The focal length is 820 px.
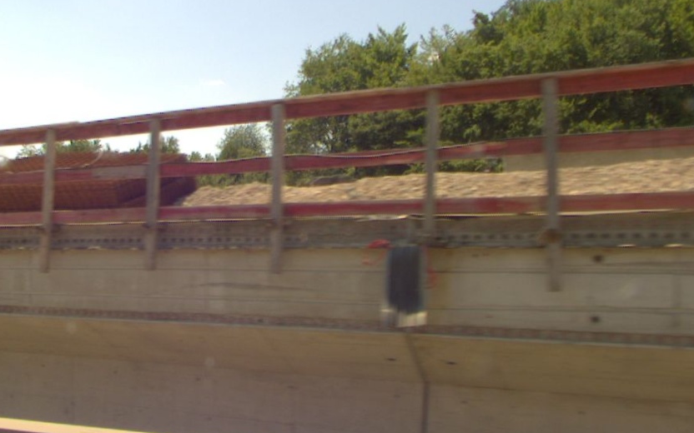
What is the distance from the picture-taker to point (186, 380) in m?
10.7

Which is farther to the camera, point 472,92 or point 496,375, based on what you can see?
point 496,375

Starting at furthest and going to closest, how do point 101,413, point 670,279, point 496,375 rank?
point 101,413 > point 496,375 > point 670,279

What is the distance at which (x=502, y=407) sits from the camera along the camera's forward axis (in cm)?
940

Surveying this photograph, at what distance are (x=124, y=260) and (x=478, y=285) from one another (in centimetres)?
423

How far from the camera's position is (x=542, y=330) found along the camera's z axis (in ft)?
27.0

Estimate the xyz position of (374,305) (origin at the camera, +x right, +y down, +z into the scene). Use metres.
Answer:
(0.26, 0.90, 8.77)

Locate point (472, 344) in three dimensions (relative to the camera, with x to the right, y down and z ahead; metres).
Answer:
(1.21, 1.24, 8.50)

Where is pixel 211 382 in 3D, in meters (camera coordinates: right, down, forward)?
(-1.78, 2.10, 10.60)

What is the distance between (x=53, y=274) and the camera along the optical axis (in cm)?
1021

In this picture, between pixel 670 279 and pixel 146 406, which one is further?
pixel 146 406

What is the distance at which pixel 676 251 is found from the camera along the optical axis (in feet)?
25.9

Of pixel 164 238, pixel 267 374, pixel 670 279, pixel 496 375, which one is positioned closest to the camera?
pixel 670 279

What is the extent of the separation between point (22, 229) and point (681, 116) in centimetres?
4772

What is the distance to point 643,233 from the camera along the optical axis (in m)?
7.99

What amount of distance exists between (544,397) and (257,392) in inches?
134

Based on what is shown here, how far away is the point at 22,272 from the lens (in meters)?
10.4

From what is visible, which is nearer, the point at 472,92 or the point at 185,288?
the point at 472,92

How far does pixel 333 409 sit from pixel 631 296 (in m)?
3.67

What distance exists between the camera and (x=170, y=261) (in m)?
9.64

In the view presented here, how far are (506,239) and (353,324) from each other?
5.81 feet

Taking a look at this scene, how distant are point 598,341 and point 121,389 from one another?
631 cm

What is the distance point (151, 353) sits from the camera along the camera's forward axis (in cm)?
1056
